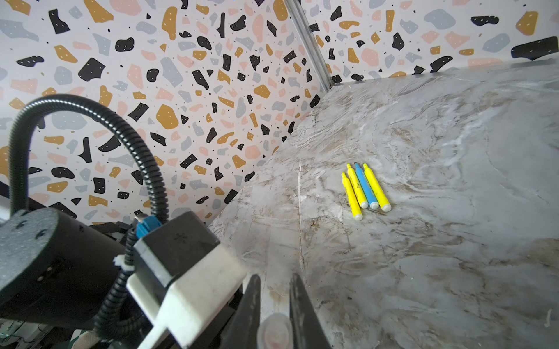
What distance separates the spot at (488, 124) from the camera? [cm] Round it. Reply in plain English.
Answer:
The spot at (488, 124) is at a depth of 34cm.
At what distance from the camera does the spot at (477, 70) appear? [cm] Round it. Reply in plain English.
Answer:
The depth of the spot at (477, 70) is 42cm.
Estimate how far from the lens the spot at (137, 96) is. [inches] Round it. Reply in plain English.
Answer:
The spot at (137, 96) sits 21in from the camera.
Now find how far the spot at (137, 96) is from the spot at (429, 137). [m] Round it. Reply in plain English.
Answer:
Measured in 3D, the distance from the spot at (429, 137) to the spot at (137, 96) is 0.72m.
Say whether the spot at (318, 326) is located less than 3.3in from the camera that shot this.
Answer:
yes
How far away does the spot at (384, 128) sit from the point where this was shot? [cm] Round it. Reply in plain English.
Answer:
The estimated depth of the spot at (384, 128) from the camera is 47cm.
